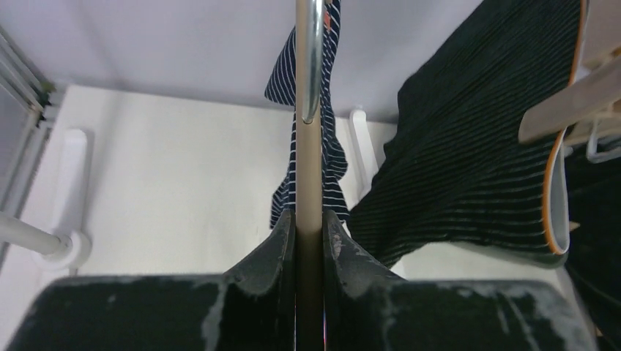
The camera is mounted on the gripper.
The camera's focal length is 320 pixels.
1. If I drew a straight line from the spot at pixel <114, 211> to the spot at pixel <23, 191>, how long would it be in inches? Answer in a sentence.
The Euclidean distance from the spot at pixel <114, 211> to the spot at pixel <23, 191> measures 5.4 in.
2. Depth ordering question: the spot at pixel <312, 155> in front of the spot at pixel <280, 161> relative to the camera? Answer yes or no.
yes
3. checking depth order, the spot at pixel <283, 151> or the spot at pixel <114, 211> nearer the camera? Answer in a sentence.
When the spot at pixel <283, 151> and the spot at pixel <114, 211> are compared by distance to the camera, the closer is the spot at pixel <114, 211>.
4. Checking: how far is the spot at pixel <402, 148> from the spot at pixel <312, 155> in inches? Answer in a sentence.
The Euclidean distance from the spot at pixel <402, 148> to the spot at pixel <312, 155> measures 9.1 in.
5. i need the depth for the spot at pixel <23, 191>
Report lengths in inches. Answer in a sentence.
The estimated depth of the spot at pixel <23, 191> from the camera is 18.4 in.
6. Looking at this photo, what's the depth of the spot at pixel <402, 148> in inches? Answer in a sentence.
From where the picture was taken, the spot at pixel <402, 148> is about 13.2 in away.
